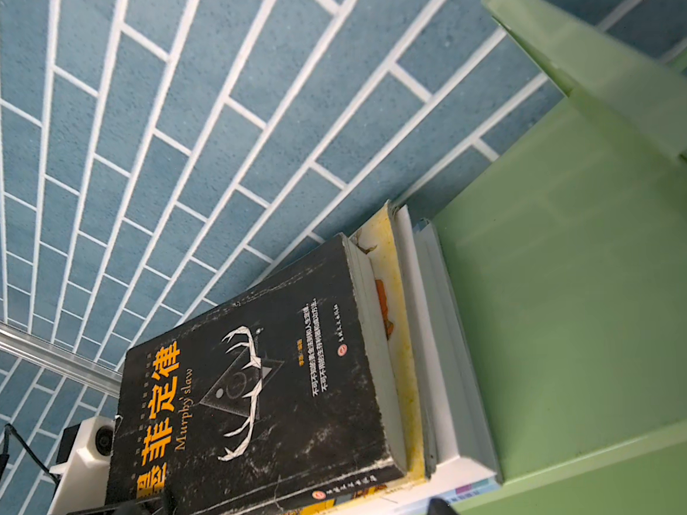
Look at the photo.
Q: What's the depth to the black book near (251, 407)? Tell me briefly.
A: Roughly 231 millimetres from the viewpoint.
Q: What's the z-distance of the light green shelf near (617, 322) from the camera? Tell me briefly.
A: Looks like 191 millimetres.
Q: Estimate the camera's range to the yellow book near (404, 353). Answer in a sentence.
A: The camera is 221 millimetres from the yellow book near (404, 353).
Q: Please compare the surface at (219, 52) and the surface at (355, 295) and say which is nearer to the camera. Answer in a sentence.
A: I'd say the surface at (355, 295).
